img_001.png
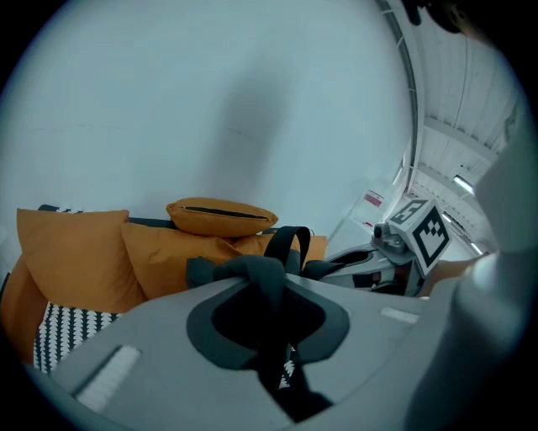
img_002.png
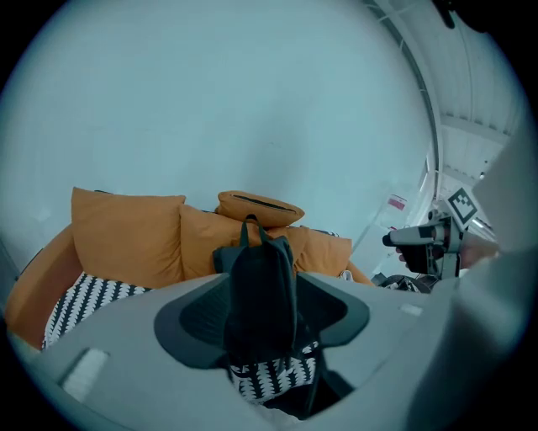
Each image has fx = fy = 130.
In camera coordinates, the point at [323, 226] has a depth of 83.2 centimeters.
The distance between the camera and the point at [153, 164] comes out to 37.4 centimeters.
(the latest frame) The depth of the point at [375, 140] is 65.2 centimeters.
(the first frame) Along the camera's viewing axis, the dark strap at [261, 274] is 8.8 centimeters out.
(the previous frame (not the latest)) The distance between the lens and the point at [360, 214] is 105.4 centimeters.
